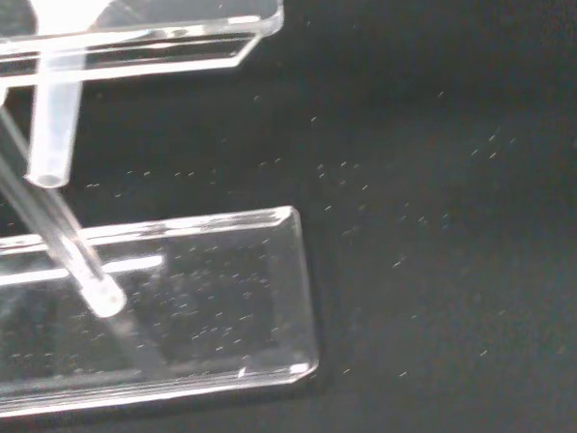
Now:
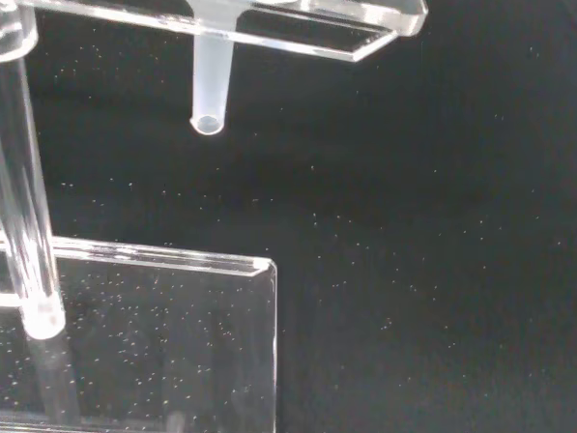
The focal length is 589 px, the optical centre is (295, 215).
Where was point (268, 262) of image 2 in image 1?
[289, 209]
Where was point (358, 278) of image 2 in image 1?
[375, 211]
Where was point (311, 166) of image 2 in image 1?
[322, 107]
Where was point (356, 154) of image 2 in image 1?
[366, 83]
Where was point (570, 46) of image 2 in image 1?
out of view
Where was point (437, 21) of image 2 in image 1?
out of view
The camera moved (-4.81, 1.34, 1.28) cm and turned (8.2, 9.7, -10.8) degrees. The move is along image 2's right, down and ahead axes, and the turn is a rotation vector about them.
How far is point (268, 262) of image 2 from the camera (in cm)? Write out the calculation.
In image 1: (289, 209)
Lens distortion: small
With the camera's turn undone = (289, 209) rotated by (-8.2, -9.7, 10.8) degrees = (181, 283)
Shift in x = 181 - 268 = -87 px
Pixels from centre = 181 - 295 = -114 px
Depth = (focal length * move right - pixels from centre * move ahead) / shift = (589 * (-4.81) - (-114) * 1.28) / (-87) = (-2833.09 - (-145.92)) / (-87) = -2687.17 / (-87) = 30.9 cm
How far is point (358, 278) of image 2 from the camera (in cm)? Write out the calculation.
In image 1: (375, 211)
Lens distortion: small
With the camera's turn undone = (375, 211) rotated by (-8.2, -9.7, 10.8) degrees = (267, 301)
Shift in x = 267 - 358 = -91 px
Pixels from centre = 267 - 295 = -28 px
Depth = (focal length * move right - pixels from centre * move ahead) / shift = (589 * (-4.81) - (-28) * 1.28) / (-91) = (-2833.09 - (-35.84)) / (-91) = -2797.25 / (-91) = 30.7 cm
